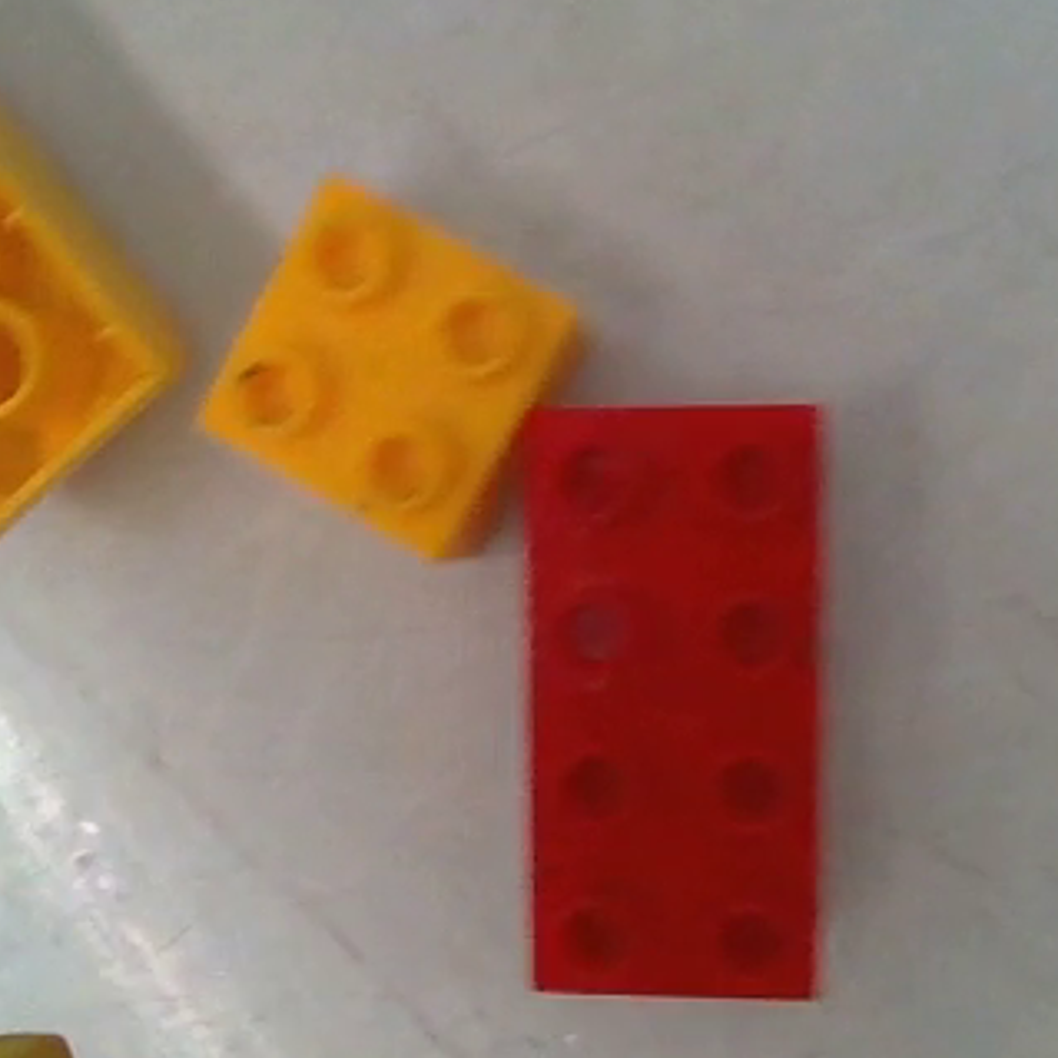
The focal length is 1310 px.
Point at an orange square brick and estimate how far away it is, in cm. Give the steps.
Position in the image: (389, 363)
Opposite edges: (325, 499), (463, 242)
Span in pixels = √((463 - 325)² + (499 - 242)²) = 292 px
Real span ≈ 3.1 cm
Depth = focal length · real span / span in pixels = 1310 · 3.1 / 292 = 13.9 cm
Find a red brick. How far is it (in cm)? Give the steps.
Position in the image: (674, 698)
Opposite edges: (671, 406), (671, 996)
Span in pixels = 996 - 406 = 590 px
Real span ≈ 6.2 cm
Depth = focal length · real span / span in pixels = 1310 · 6.2 / 590 = 13.8 cm
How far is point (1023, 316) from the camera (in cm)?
15.1
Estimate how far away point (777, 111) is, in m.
0.15
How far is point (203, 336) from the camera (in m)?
0.16
